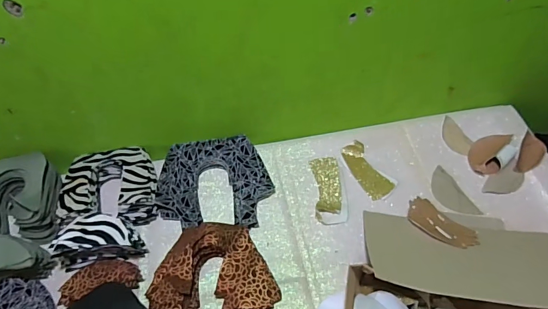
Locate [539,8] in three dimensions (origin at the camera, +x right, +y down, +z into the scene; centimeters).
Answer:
(46.1, -25.4, 66.8)

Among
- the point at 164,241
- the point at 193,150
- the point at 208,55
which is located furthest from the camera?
the point at 193,150

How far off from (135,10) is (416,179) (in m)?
0.553

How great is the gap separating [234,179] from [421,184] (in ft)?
1.136

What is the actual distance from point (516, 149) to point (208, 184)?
0.593 meters

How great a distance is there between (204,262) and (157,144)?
0.259 meters

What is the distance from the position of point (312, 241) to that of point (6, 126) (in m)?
0.543

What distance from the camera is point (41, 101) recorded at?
0.602 m

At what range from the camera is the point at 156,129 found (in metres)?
0.730

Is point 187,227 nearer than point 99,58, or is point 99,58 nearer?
point 99,58

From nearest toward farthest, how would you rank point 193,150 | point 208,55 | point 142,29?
point 142,29
point 208,55
point 193,150

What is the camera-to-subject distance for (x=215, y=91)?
2.172ft

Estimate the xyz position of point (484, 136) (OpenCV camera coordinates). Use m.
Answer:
(0.423, -0.036, 0.771)

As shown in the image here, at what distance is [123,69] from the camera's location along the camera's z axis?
1.964 feet

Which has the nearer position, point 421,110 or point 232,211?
point 232,211

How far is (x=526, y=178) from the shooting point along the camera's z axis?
0.709 metres

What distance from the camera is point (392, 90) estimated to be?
74.4cm

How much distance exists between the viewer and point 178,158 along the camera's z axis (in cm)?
72.1

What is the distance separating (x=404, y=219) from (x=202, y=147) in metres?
0.390

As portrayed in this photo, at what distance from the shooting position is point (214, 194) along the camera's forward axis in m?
0.716

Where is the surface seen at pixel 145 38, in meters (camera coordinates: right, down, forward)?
(-0.186, -0.168, 0.555)

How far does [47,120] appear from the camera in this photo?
635 millimetres
